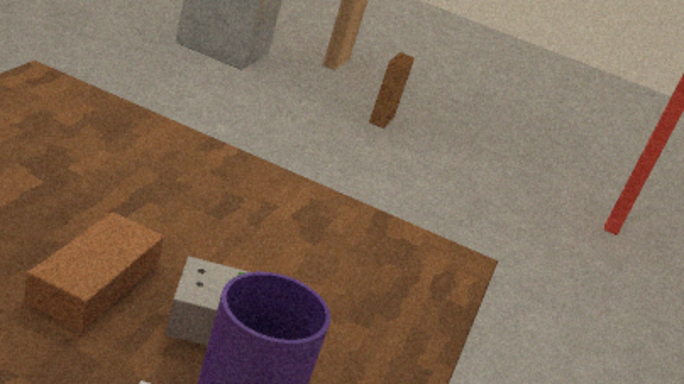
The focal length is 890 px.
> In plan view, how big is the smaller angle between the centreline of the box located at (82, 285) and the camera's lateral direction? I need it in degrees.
70°
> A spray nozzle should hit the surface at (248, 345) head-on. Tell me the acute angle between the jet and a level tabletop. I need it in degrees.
0°
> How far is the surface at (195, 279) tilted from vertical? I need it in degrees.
87°
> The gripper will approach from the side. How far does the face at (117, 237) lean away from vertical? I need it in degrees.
90°
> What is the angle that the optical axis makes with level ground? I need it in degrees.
28°
